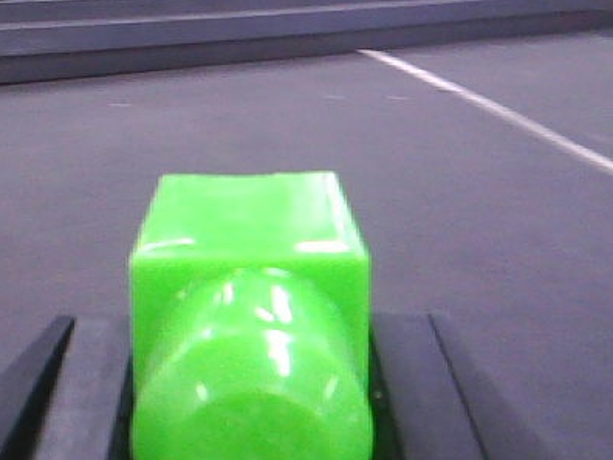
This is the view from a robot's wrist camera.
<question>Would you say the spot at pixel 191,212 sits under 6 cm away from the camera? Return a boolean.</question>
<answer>False</answer>
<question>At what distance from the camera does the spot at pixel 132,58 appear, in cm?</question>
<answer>The depth is 105.4 cm.</answer>
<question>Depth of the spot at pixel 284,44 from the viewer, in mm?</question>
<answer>Maybe 1200 mm.</answer>
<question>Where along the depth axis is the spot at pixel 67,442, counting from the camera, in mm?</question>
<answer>Maybe 93 mm.</answer>
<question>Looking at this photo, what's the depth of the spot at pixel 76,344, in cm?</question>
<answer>I'd estimate 10.9 cm.</answer>
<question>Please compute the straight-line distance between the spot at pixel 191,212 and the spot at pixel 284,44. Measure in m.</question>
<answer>Roughly 1.126 m.</answer>
